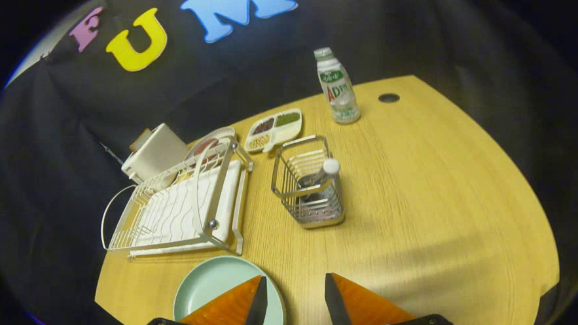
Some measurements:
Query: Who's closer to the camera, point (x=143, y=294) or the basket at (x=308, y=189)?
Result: The basket at (x=308, y=189), I think.
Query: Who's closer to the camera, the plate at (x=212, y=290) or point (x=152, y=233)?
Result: The plate at (x=212, y=290), I think.
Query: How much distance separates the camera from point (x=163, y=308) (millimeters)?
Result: 260 millimeters, roughly.
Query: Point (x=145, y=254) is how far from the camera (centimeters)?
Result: Maybe 38.8 centimeters.
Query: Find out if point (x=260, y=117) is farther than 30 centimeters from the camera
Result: yes
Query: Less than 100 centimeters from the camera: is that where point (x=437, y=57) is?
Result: yes
